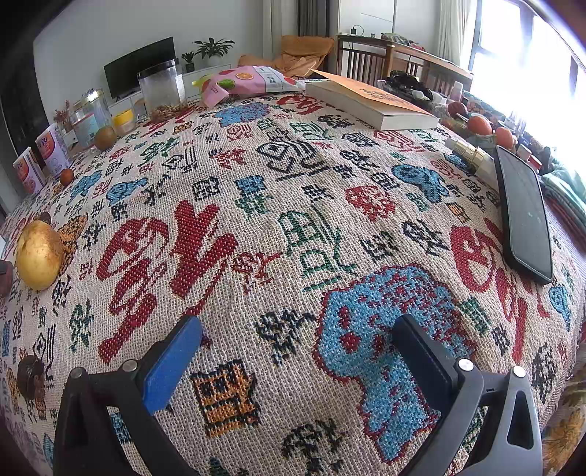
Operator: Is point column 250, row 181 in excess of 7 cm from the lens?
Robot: yes
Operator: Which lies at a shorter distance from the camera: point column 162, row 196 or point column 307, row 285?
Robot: point column 307, row 285
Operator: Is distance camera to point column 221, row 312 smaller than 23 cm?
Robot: yes
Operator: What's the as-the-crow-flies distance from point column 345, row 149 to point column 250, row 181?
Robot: 10.1 cm
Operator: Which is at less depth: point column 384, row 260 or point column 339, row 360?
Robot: point column 339, row 360
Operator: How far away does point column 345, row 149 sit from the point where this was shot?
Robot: 20.6 cm
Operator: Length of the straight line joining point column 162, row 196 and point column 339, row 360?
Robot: 18.5 cm
